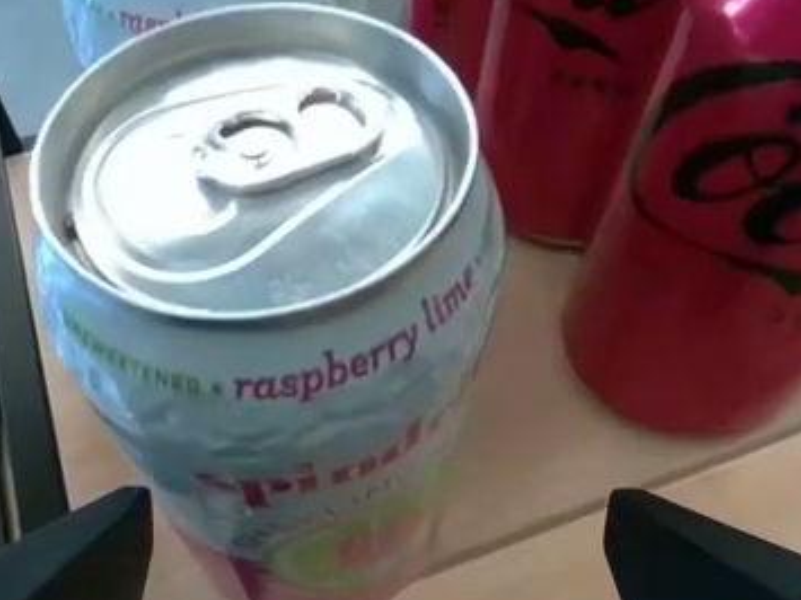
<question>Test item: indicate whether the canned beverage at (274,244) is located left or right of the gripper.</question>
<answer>left</answer>
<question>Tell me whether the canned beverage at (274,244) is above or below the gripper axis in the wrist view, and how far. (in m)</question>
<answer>up by 0.043</answer>
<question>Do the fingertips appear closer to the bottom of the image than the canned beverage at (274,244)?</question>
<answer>yes</answer>
